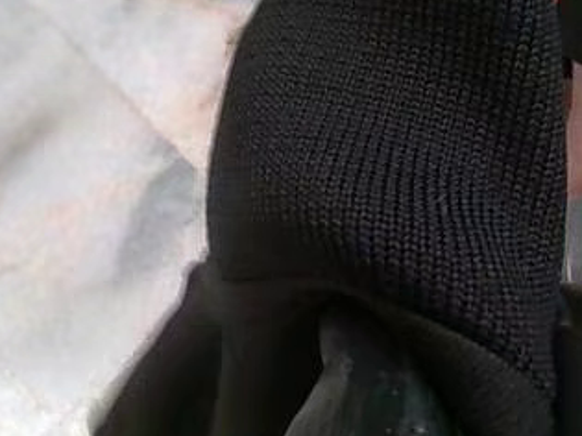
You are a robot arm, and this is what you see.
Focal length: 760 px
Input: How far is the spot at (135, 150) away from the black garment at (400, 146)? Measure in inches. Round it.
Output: About 39 in.
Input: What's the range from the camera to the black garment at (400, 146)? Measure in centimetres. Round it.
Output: Somewhere near 8 cm.
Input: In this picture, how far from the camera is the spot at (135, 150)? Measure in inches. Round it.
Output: 41 in from the camera.
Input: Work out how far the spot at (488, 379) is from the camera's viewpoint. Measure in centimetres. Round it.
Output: 6 cm or so.
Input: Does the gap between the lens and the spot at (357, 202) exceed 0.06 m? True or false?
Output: True.
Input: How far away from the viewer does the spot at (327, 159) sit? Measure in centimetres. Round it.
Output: Maybe 8 cm.
